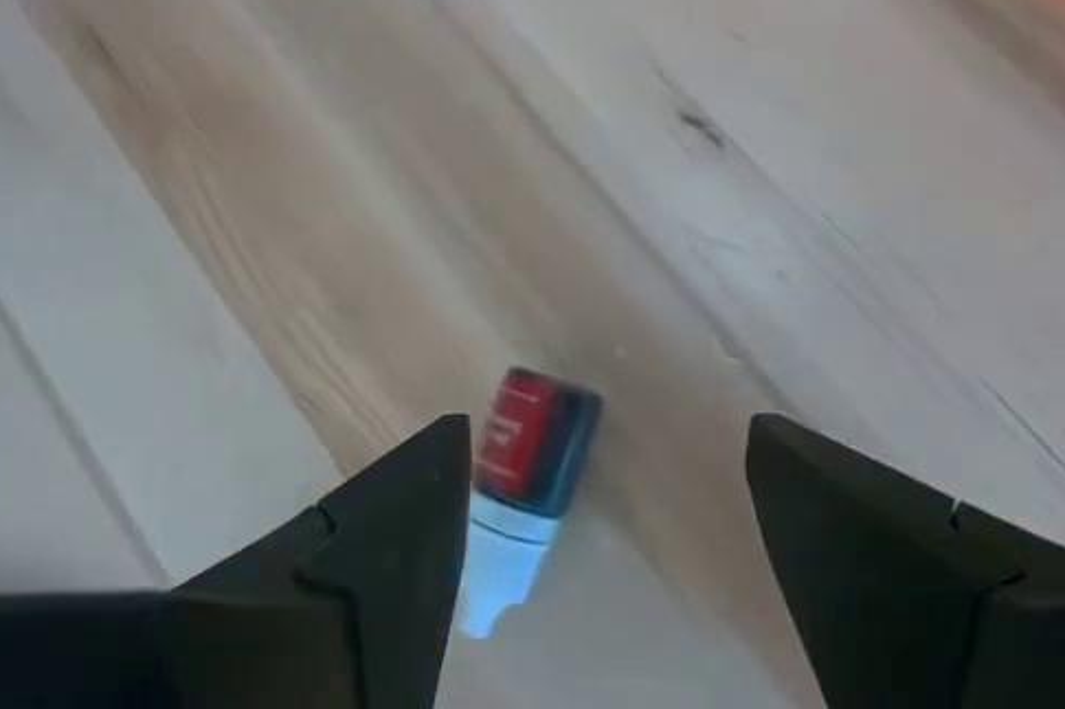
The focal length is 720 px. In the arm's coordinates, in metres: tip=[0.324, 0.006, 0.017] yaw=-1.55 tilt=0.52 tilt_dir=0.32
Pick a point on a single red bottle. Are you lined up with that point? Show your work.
Single red bottle: at (525, 459)
Where the gripper would land: (622, 435)
Error right in the image ≈ -0.016 m
Error up in the image ≈ -0.005 m
Image right, in the arm's axes = (cos(yaw), sin(yaw)) = (cos(-1.55), sin(-1.55)) = (0.021, -1.000)
Image up, in the arm's axes = (-sin(yaw), cos(yaw)) = (1.000, 0.021)
Move = error right · image right + error up · image up = -0.016 · (0.021, -1.000) + (-0.005) · (1.000, 0.021) = (-0.005, 0.016) m
Target = tip + move = (0.324, 0.006) + (-0.005, 0.016) = (0.319, 0.022) m
Length of the move = √((-0.005)² + 0.016²) = 0.017 m
Lined up (within 0.02 m)? 0.017 < 0.02, so yes
